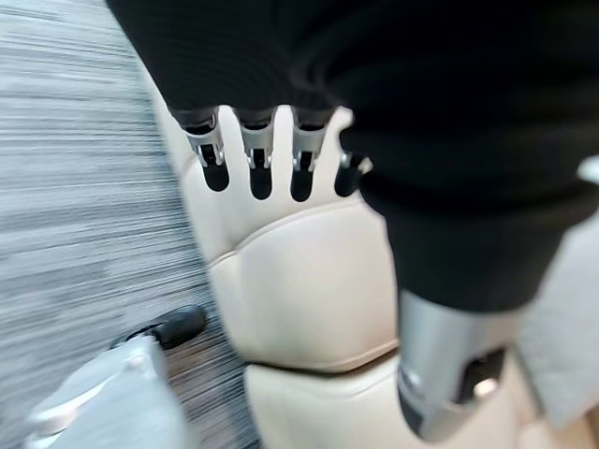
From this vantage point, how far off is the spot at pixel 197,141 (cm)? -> 14.2 cm or so.
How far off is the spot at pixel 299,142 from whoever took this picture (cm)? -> It's about 15.3 cm away.
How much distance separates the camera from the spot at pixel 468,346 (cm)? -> Around 7.8 cm.
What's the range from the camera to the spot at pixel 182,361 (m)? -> That's 0.598 m.
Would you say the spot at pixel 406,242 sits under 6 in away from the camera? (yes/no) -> yes
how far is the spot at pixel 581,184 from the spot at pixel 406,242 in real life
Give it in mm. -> 33 mm or so.
